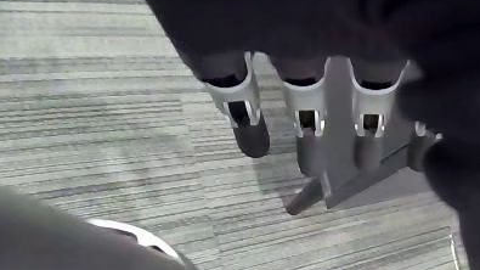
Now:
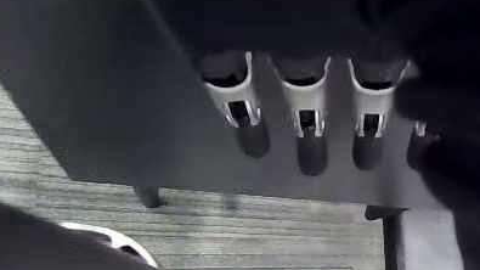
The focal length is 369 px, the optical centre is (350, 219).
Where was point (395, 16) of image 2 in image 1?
on the gripper
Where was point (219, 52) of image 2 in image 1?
on the gripper
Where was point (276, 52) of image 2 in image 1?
on the gripper
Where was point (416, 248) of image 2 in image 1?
out of view
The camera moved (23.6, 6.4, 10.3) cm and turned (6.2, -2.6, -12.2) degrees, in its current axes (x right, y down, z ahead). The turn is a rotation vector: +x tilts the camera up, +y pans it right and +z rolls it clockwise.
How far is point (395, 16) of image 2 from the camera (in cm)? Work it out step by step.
In image 1: it moves with the camera, so can't triangulate
Estimated depth ≈ 6.7 cm
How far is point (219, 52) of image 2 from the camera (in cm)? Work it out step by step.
In image 1: it moves with the camera, so can't triangulate
Estimated depth ≈ 8.7 cm
